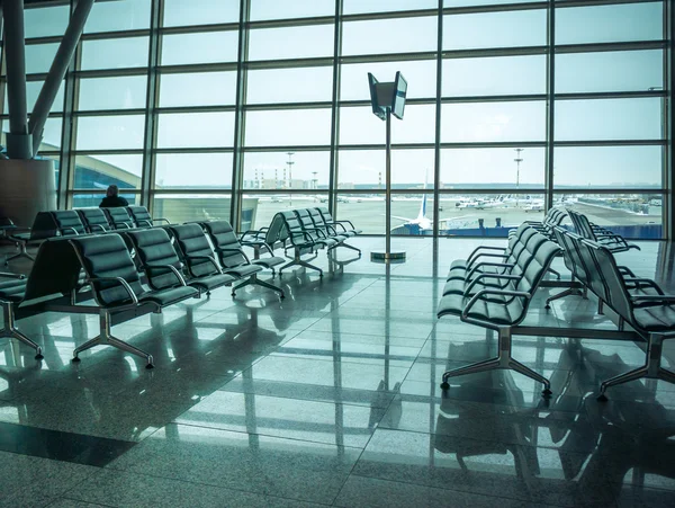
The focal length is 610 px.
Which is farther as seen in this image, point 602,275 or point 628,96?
point 628,96

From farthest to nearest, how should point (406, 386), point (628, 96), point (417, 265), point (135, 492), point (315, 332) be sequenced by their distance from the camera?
point (628, 96)
point (417, 265)
point (315, 332)
point (406, 386)
point (135, 492)

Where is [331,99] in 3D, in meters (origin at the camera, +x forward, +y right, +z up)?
(12.04, -0.12, 3.05)

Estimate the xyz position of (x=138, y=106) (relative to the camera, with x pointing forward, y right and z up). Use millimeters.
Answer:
(12930, -4221, 3133)

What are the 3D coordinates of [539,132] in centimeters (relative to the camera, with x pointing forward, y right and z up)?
(1138, 378, 227)

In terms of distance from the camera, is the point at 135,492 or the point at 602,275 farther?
the point at 602,275

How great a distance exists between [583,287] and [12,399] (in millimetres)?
4311

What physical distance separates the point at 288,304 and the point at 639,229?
873 cm

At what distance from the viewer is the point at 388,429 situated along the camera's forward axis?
2.64 metres

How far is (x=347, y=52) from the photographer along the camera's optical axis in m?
12.1

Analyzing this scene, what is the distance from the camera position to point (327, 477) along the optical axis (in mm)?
2207

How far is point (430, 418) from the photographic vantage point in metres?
2.78

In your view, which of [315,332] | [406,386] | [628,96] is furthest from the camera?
[628,96]

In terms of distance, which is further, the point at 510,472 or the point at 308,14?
the point at 308,14

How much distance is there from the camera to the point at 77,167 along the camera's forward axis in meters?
13.4

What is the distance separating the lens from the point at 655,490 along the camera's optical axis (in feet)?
6.95

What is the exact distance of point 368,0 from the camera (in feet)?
39.4

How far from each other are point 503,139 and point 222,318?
810 cm

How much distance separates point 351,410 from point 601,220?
34.0 feet

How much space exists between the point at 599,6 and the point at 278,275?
8.27 m

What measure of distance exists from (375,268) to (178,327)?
12.4 feet

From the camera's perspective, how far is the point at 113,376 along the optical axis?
3395mm

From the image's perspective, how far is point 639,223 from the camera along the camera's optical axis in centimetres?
1152
